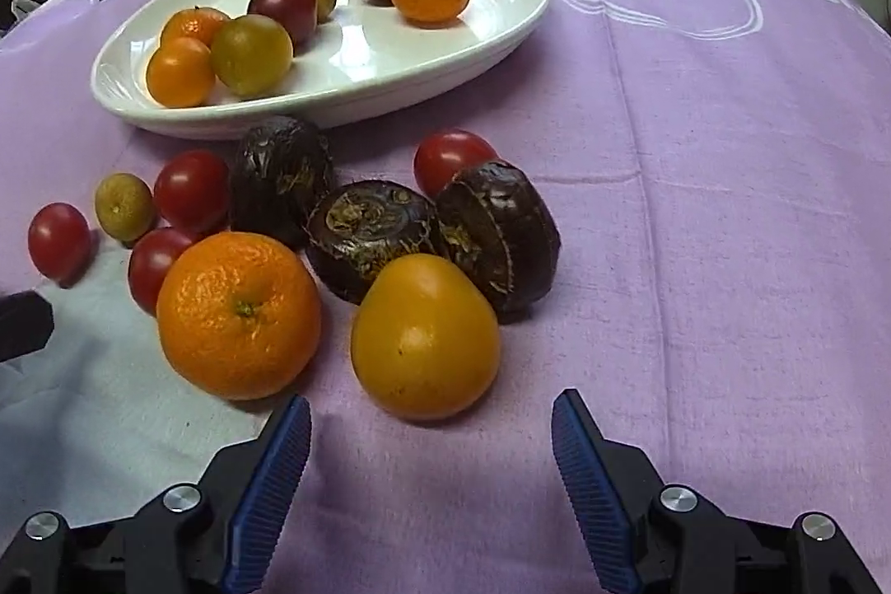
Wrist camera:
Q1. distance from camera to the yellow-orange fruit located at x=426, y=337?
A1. 11.4 cm

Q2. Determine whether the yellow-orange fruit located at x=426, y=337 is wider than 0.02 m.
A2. yes

